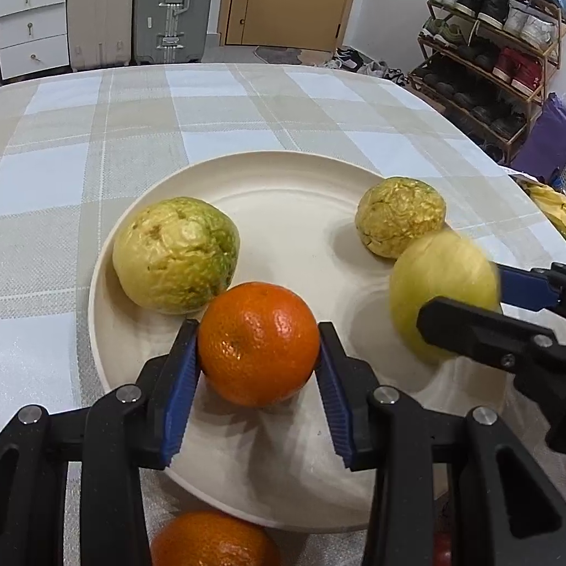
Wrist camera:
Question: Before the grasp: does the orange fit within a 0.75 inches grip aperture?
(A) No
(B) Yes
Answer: A

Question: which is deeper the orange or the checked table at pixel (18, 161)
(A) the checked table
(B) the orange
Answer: A

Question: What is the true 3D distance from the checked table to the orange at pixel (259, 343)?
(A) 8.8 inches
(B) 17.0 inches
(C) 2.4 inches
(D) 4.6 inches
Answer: A

